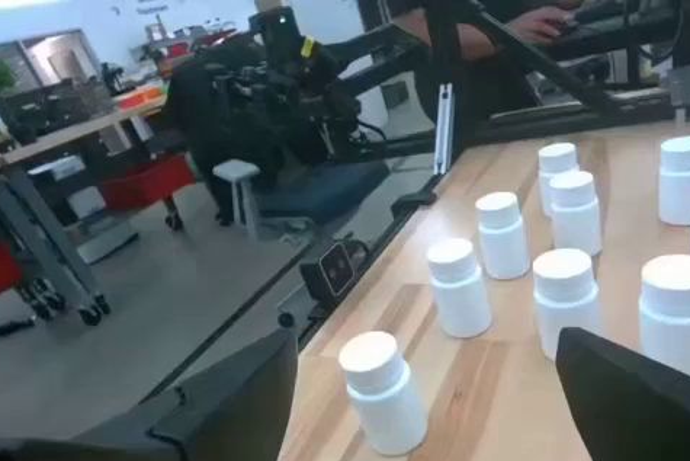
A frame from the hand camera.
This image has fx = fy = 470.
Operator: From the camera's view, which side of the gripper is the cap at (564,278) on, right or left? Format: JSON
Robot: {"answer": "right"}
Operator: Suppose the cap at (564,278) gets towed away from the bottle at (376,371). Which side of the cap at (564,278) is at the back, right or left? Format: JSON
Robot: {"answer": "left"}
Operator: If fog creeps into the image from the top edge, which of the cap at (564,278) or the bottle at (376,371) is swallowed first? Format: JSON
Robot: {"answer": "the cap"}
